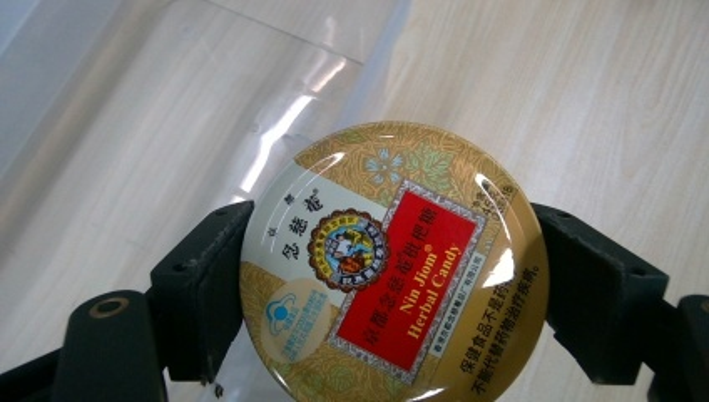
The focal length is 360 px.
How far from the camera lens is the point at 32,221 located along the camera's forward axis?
23.0 centimetres

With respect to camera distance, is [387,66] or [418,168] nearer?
[418,168]

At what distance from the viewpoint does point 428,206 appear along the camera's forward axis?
0.08 m

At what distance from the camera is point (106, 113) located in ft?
0.80

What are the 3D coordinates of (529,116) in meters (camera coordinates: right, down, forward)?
(0.116, -0.056, 0.240)

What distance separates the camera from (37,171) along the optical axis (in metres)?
0.24

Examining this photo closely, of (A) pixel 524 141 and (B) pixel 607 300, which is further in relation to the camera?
(A) pixel 524 141

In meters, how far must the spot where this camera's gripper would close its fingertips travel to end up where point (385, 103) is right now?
0.15

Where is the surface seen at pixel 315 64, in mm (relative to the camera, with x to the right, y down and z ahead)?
(-27, -94, 248)

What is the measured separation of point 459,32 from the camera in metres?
0.25

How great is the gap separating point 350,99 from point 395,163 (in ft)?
0.57

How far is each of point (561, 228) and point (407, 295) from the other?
0.04 m

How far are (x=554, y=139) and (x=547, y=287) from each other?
0.19m

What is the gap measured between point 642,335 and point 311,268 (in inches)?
2.58

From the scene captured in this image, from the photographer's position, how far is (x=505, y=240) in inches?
3.10

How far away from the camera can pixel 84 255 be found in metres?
0.23

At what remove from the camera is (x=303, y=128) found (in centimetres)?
24.0

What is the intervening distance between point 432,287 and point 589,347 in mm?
34

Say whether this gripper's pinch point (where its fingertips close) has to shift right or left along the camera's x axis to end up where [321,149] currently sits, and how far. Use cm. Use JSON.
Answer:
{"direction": "left", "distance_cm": 1.7}

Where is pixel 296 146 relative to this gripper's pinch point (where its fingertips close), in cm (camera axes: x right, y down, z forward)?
(-4.7, -4.3, 12.4)

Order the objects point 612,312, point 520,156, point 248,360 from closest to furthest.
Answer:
point 612,312, point 248,360, point 520,156

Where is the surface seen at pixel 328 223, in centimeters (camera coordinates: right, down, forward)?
(-0.6, 0.5, 8.0)

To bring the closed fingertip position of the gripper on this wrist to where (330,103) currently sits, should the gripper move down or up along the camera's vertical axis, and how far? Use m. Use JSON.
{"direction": "up", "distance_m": 0.073}

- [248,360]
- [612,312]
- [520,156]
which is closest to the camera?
[612,312]

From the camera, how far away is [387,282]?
0.258 ft

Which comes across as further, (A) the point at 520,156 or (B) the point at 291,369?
(A) the point at 520,156

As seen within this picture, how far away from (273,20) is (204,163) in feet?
0.37
